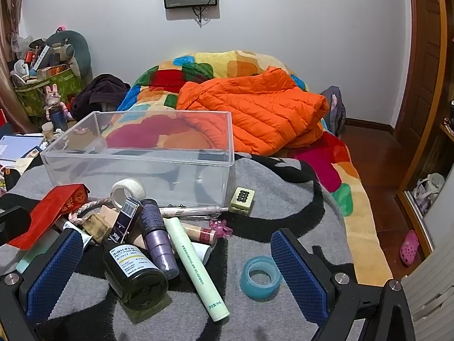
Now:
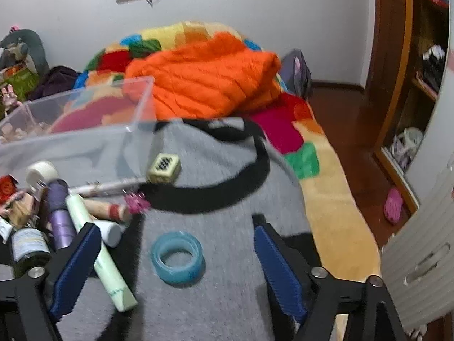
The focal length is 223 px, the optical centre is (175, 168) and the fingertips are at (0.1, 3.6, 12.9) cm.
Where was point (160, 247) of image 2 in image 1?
[248, 269]
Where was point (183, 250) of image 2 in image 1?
[261, 271]
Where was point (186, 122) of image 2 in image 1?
[255, 159]
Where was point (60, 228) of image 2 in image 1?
[160, 247]
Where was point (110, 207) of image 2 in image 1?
[201, 231]
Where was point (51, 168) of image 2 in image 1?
[140, 187]
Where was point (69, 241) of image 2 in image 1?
[170, 259]
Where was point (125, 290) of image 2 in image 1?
[222, 303]
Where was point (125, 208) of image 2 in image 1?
[214, 233]
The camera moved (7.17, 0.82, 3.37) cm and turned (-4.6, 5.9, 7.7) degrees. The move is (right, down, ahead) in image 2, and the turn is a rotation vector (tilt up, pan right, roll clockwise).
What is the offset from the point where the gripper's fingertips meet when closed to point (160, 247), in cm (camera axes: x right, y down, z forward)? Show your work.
Match in image 1: (248, 269)
Lens distortion: too large to triangulate
Estimated depth ≈ 16.5 cm
Right of the camera ≈ -1.2 cm
Down from the camera ≈ 6.1 cm
Offset = (right, down, depth) - fingertips = (-1.2, 6.1, 16.5) - (0.1, 3.6, 12.9) = (-1.3, 2.5, 3.6) cm
Would the fingertips close on that exact spot? no
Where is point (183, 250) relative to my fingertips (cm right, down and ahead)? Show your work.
Match in image 1: (261, 271)
Lens distortion: too large to triangulate
Estimated depth ≈ 17.6 cm
Right of the camera ≈ 0.6 cm
Down from the camera ≈ 6.8 cm
Offset = (right, down, depth) - fingertips = (0.6, 6.8, 17.6) - (0.1, 3.6, 12.9) = (0.5, 3.2, 4.7) cm
Would the fingertips close on that exact spot? no
